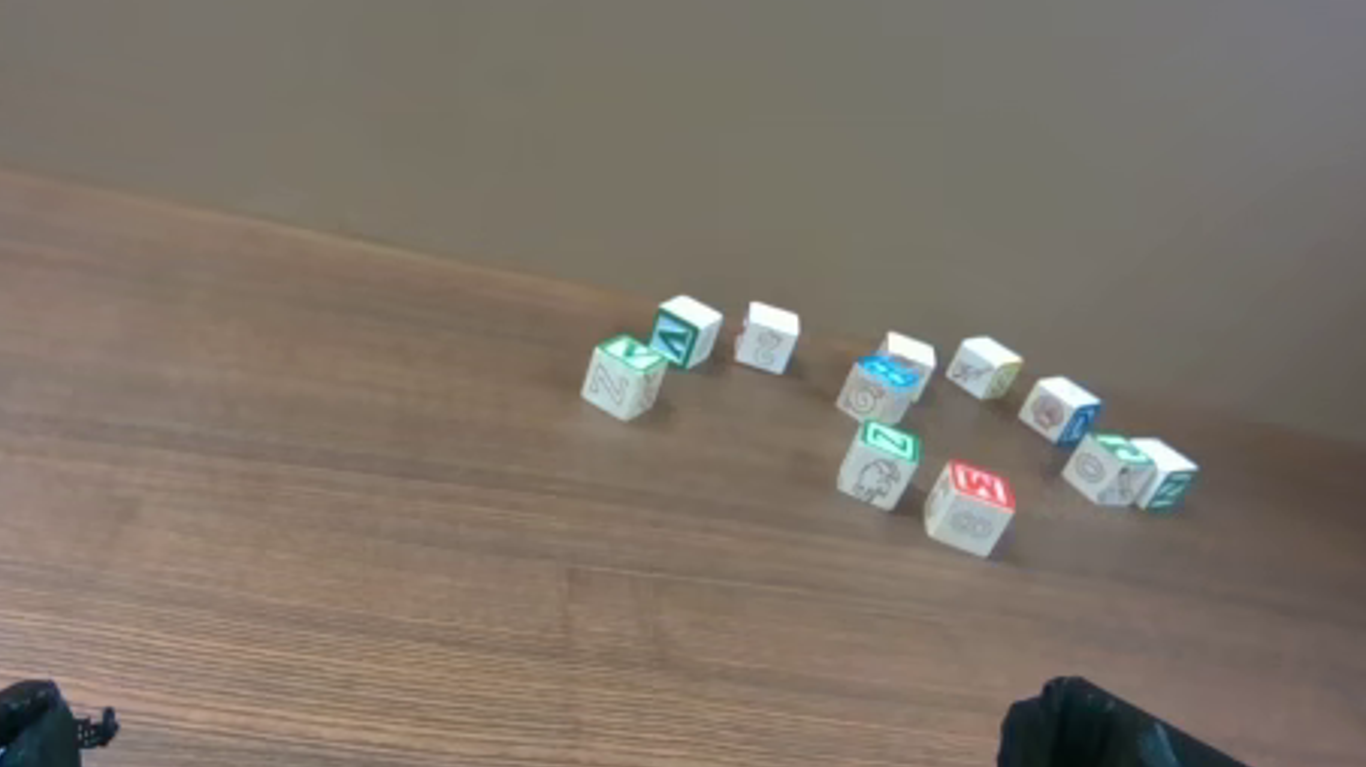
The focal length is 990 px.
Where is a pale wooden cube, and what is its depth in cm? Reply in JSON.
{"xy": [968, 502], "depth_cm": 46.7}
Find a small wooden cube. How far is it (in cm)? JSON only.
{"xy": [627, 366], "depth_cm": 49.5}
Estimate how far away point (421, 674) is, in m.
0.33
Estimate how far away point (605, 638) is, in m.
0.36
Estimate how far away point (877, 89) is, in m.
0.59
